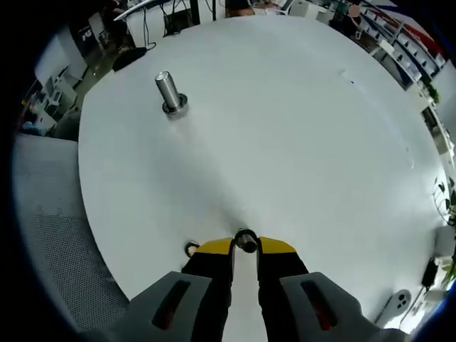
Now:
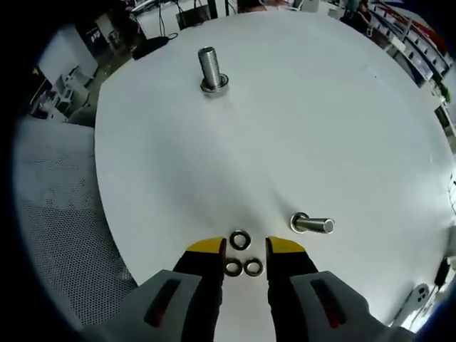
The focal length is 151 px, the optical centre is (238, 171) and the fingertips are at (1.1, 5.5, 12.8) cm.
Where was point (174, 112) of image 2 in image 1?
[142, 132]
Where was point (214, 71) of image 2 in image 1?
[172, 94]
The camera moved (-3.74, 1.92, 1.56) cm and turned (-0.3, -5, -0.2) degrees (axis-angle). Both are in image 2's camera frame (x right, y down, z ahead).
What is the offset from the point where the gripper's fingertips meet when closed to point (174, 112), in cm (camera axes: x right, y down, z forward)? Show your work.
Match in image 1: (142, 132)
Lens distortion: large, but it mostly cancels out here
With the camera's turn undone = (142, 132) rotated by (0.3, 5, 0.2) degrees = (160, 133)
Shift in y = 133 − 112 = 21 px
Pixels from centre = 133 − 171 = -38 px
Depth = (focal length × move down − pixels from centre × move ahead) ÷ shift = (151 × 1.92 − (-38) × 1.56) ÷ 21 = (289.92 − (-59.28)) ÷ 21 = 349.2 ÷ 21 = 16.6 cm
Right of the camera ≈ -8.0 cm
Down from the camera ≈ -7.4 cm
From the fingertips = (right, down, depth) − fingertips = (-8.0, -7.4, 16.6) − (1.1, 5.5, 12.8) = (-9.1, -12.9, 3.8) cm
Between the fingers? no
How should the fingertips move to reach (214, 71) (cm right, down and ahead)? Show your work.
Match in image 1: (172, 94)
Lens distortion: too large to triangulate
Depth by eye ≈ 13.9 cm
Right of the camera ≈ -2.7 cm
Down from the camera ≈ -11.1 cm
From the fingertips = (right, down, depth) − fingertips = (-2.7, -11.1, 13.9) − (1.1, 5.5, 12.8) = (-3.8, -16.6, 1.1) cm
Between the fingers? no
